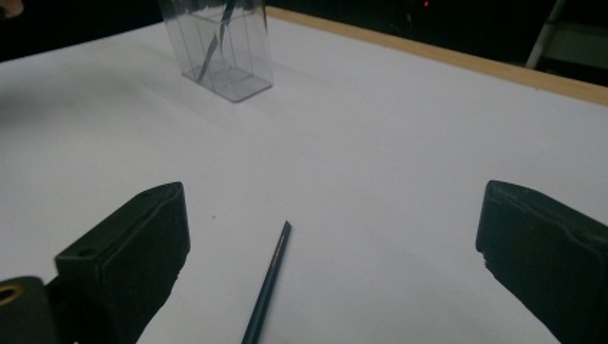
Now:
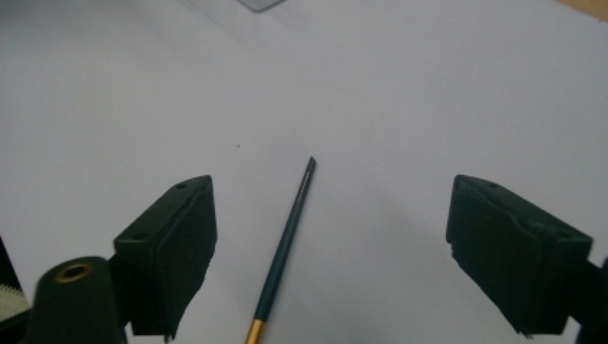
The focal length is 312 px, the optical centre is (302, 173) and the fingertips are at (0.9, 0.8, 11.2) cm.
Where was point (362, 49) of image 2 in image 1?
[333, 126]
